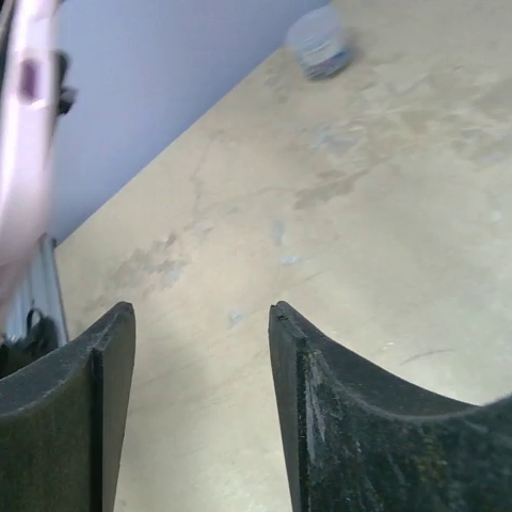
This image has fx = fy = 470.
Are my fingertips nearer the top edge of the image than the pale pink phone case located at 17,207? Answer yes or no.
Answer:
No
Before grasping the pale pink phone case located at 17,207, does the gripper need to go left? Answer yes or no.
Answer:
Yes
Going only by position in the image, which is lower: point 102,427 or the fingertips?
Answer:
Point 102,427
